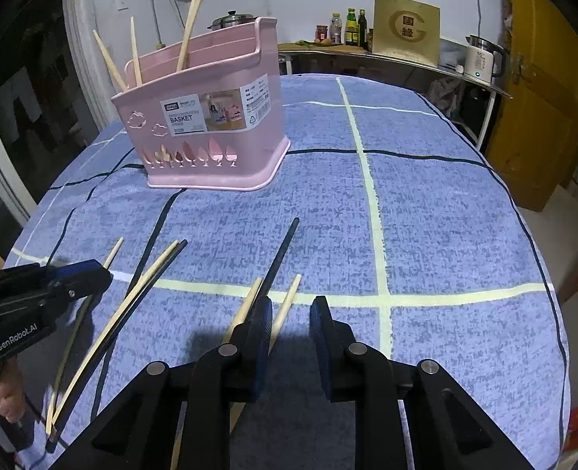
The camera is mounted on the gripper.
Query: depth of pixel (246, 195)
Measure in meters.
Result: It's about 0.189m away.
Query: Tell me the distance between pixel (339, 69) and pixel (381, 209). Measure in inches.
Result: Just about 52.3in.
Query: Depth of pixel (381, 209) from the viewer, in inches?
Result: It's about 6.5in away.
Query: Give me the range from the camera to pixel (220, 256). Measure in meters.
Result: 0.153m or so.
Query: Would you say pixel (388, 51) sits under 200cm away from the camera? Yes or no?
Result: yes
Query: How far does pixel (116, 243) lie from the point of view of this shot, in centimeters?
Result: 17.1cm, roughly.
